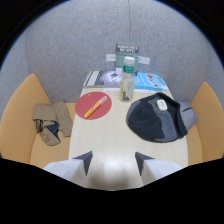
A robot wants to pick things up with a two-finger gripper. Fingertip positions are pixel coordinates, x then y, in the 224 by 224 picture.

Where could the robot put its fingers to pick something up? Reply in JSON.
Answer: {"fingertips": [[91, 106], [102, 109]]}

